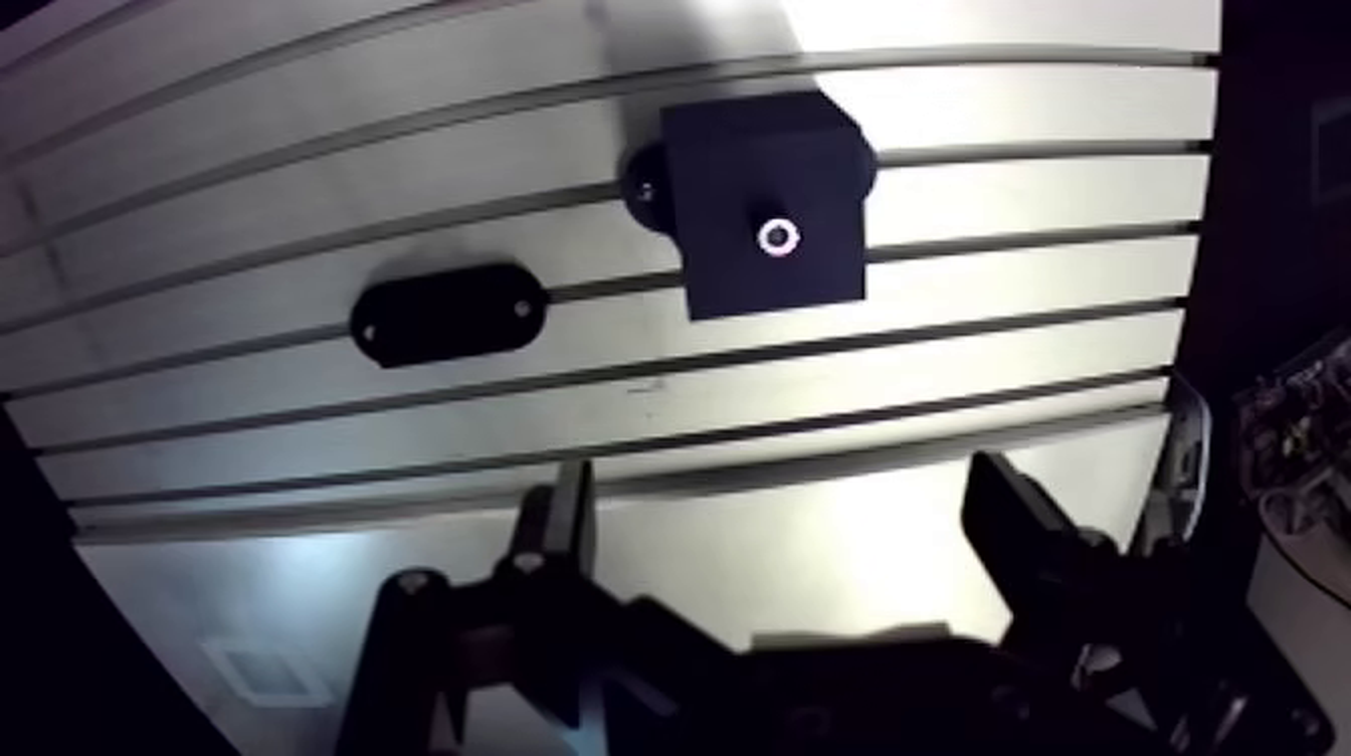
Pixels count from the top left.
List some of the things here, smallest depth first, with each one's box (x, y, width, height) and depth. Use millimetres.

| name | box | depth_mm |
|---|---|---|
| black square block | [661, 92, 216, 228] | 283 |
| black oval plate | [350, 263, 199, 105] | 371 |

